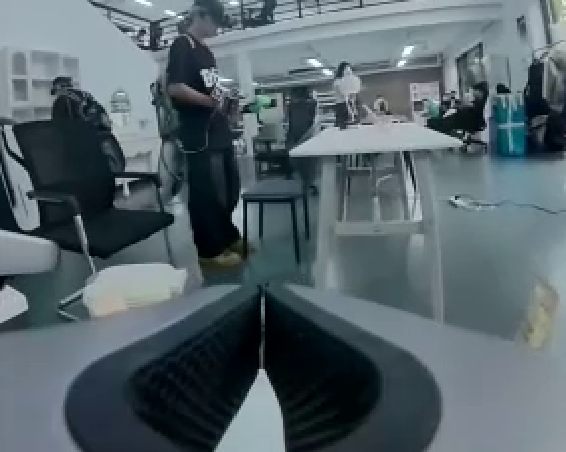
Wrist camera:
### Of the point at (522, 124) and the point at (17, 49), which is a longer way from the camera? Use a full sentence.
Of the point at (522, 124) and the point at (17, 49), the more distant from the viewpoint is the point at (522, 124).

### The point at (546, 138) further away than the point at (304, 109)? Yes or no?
yes

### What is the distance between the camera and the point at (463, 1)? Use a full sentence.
The camera is separated from the point at (463, 1) by 3.85 metres.

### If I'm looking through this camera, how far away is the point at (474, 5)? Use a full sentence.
From the viewpoint of this photo, the point at (474, 5) is 3.85 metres away.

